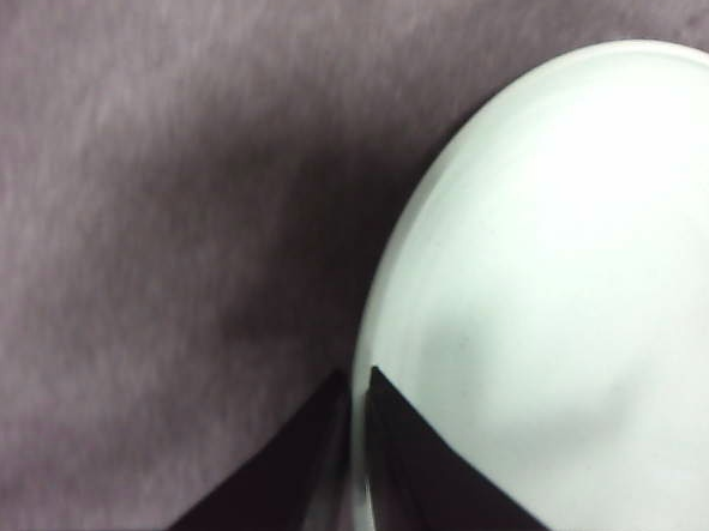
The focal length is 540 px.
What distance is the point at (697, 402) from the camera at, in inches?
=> 6.9
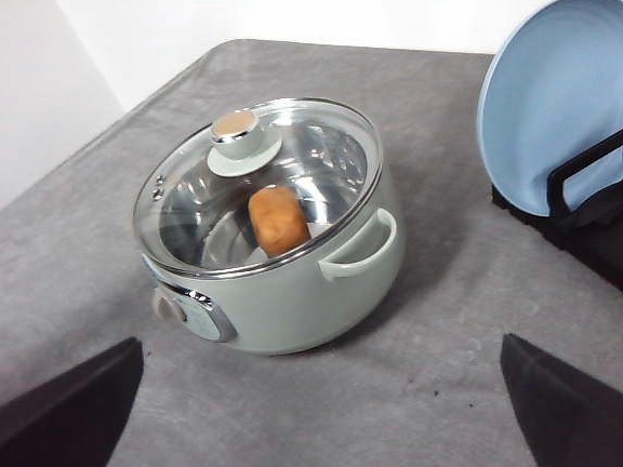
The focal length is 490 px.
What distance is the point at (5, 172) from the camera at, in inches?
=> 55.1
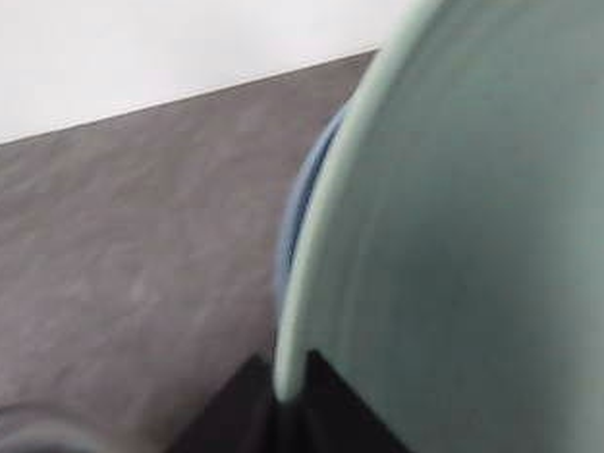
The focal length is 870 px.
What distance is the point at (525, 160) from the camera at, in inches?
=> 6.0
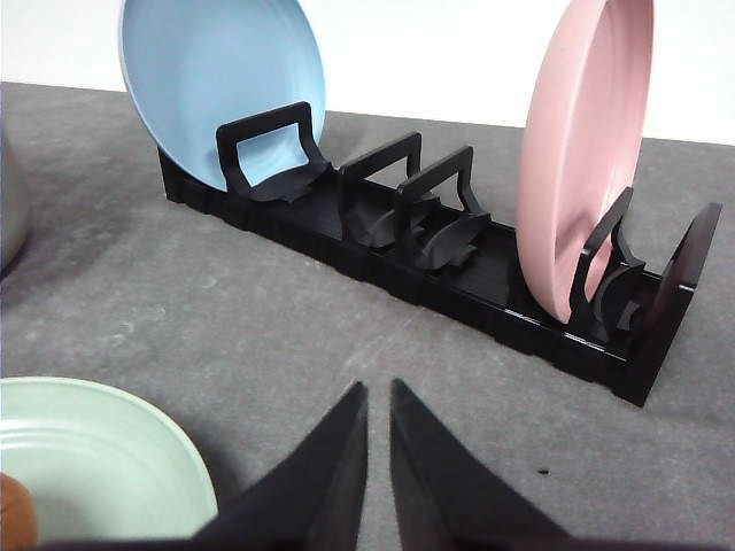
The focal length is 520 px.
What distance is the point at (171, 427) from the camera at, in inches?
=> 9.0
